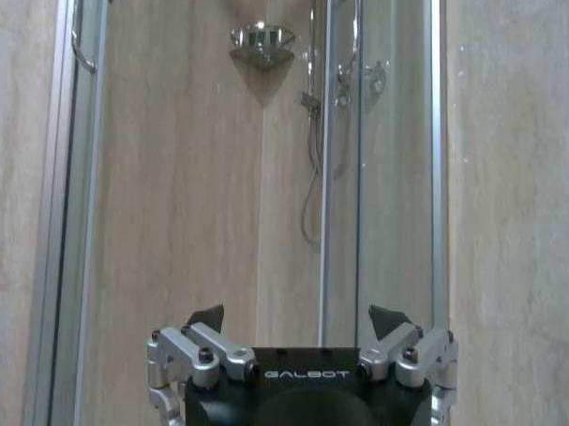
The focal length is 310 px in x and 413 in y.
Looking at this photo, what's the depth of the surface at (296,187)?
~54.6 in.

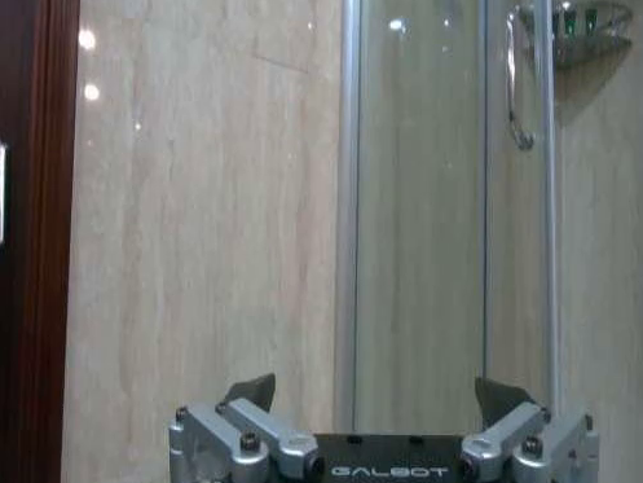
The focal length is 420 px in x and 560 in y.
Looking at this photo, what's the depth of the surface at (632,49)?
~48.1 in.

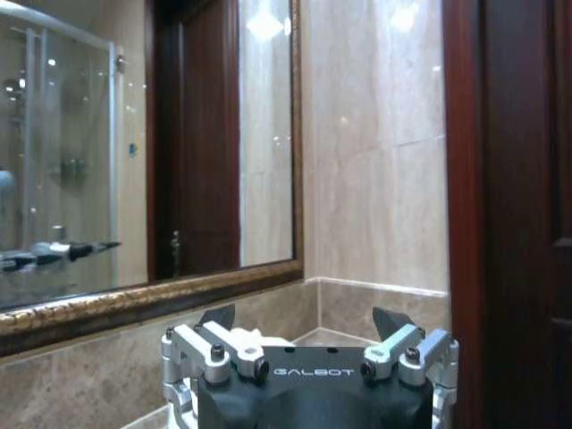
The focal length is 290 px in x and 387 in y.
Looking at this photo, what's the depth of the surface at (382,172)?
~32.6 in.

